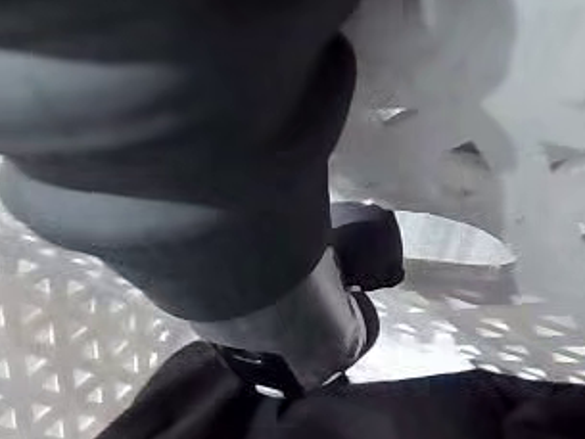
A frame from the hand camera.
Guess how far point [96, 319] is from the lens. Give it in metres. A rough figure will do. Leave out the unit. 0.24
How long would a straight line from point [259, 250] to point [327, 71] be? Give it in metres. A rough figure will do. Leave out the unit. 0.02
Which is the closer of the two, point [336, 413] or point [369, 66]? point [369, 66]
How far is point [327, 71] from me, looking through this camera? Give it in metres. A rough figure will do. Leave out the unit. 0.06
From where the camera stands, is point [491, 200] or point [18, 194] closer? point [18, 194]
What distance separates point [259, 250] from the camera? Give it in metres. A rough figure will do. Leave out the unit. 0.07
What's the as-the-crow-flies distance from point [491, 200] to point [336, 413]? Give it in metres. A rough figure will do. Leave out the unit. 0.10
